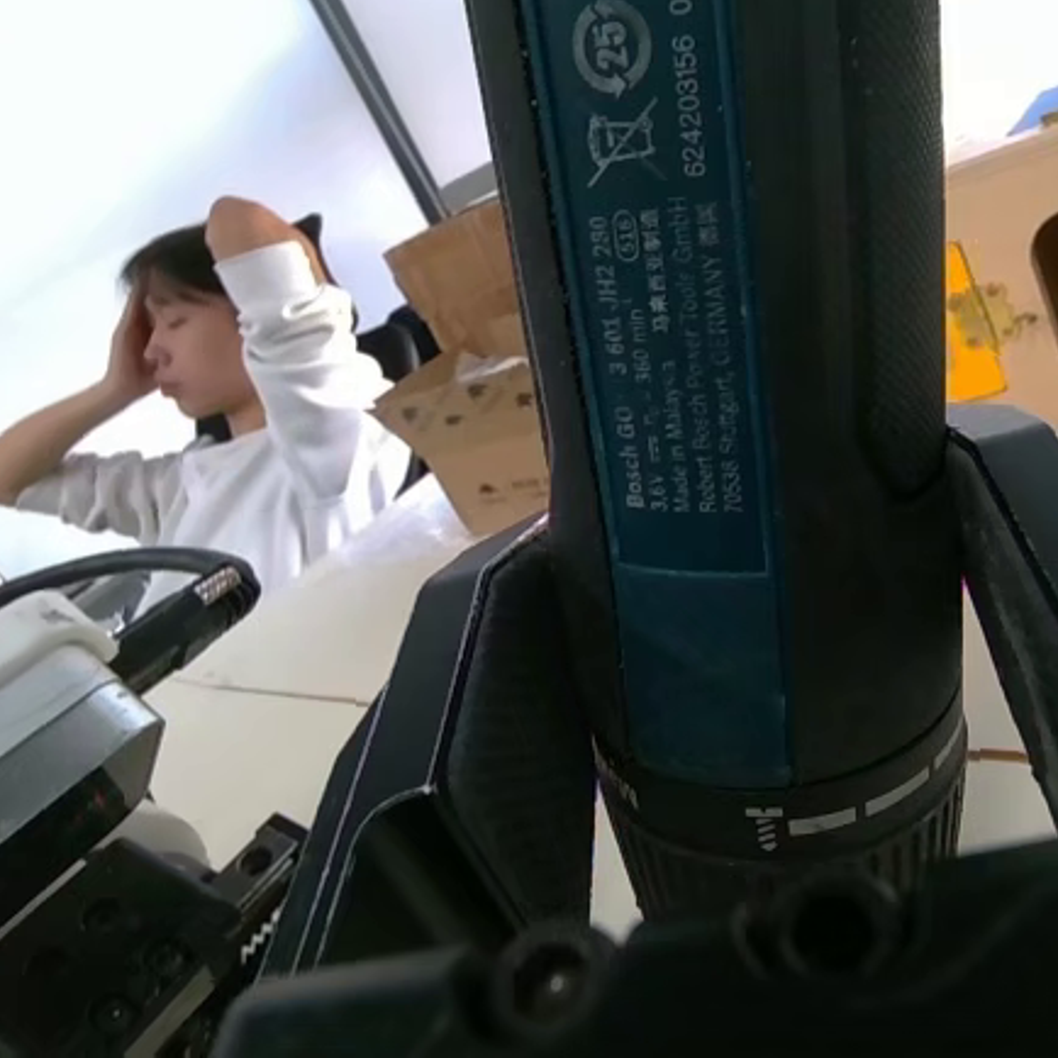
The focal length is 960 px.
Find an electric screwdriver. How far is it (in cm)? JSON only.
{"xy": [720, 154], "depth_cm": 6.6}
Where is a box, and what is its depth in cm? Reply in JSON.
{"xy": [437, 266], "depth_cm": 78.4}
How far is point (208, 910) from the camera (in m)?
0.153
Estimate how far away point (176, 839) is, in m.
0.168
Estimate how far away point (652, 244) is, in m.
0.069
